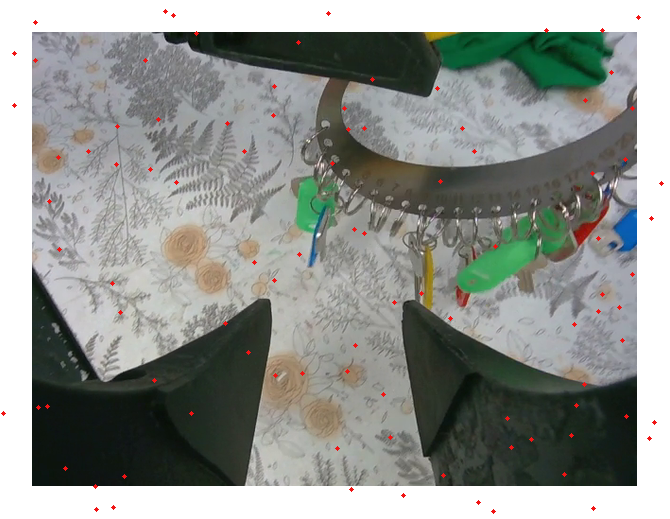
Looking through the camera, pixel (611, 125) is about 13.0 centimeters away.
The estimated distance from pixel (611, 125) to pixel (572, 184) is 2.3 centimeters.
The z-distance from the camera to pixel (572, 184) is 14.2 centimeters.
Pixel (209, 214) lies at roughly 33.7 centimeters from the camera.
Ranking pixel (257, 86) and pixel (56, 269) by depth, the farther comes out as pixel (257, 86).
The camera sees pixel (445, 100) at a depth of 38.0 centimeters.
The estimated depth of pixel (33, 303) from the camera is 30.8 centimeters.
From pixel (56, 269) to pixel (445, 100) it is 40.2 centimeters.
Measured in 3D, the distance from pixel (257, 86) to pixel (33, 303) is 29.2 centimeters.
